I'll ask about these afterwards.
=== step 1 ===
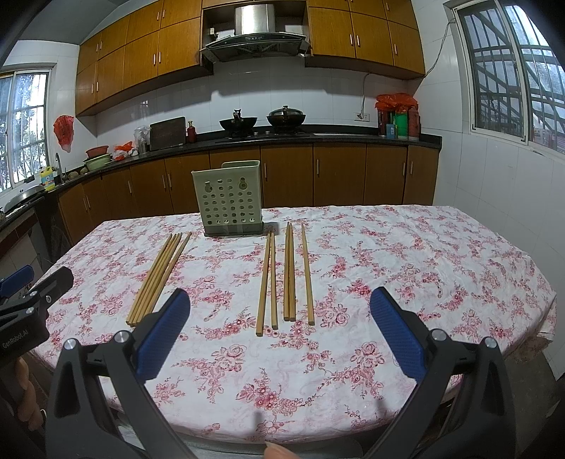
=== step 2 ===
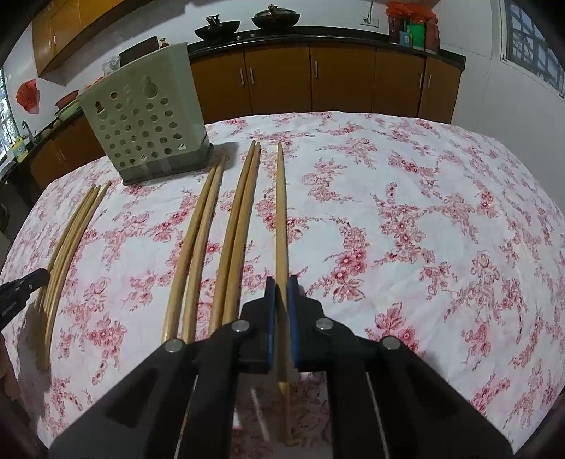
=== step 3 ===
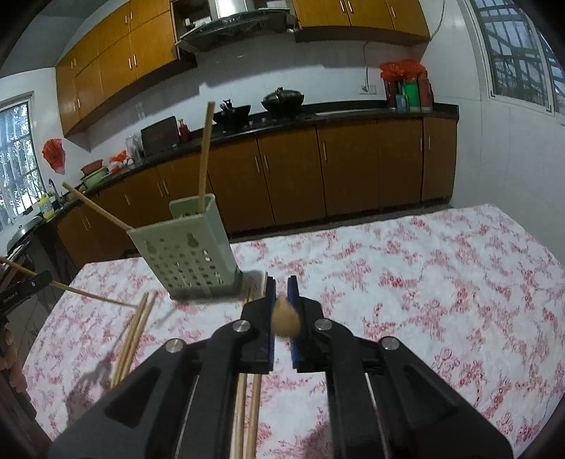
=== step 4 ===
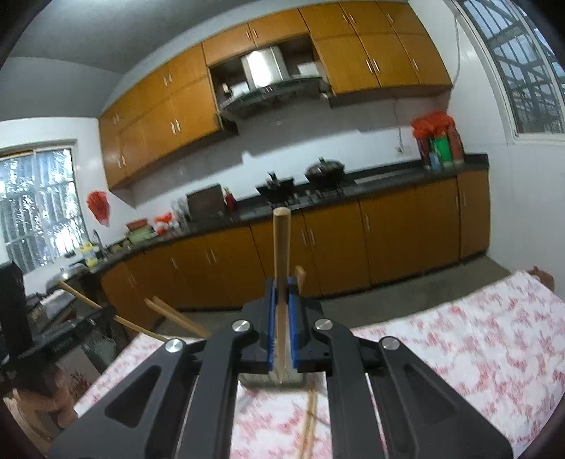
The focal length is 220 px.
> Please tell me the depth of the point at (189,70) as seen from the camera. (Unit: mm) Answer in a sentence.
It's 1417 mm away.
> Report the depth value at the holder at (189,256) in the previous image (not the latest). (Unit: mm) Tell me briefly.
272 mm or so.
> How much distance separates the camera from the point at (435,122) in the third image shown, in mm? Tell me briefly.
Maybe 1137 mm.
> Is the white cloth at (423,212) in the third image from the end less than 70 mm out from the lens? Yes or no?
No
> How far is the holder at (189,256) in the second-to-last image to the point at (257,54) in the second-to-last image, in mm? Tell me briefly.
Somewhere around 1901 mm.
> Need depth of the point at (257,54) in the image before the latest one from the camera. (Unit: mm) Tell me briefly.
1392 mm from the camera.
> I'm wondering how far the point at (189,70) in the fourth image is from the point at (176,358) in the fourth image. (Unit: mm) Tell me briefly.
Around 2146 mm, point to point.
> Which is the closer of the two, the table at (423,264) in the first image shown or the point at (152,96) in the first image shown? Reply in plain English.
Should be the table at (423,264) in the first image shown.
